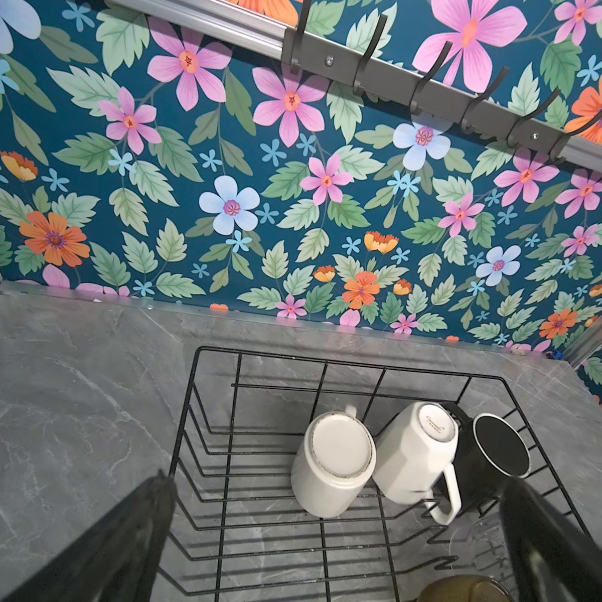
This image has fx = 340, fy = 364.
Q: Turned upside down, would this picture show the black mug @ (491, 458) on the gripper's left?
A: yes
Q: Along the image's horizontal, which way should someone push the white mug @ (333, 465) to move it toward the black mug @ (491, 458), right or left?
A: right
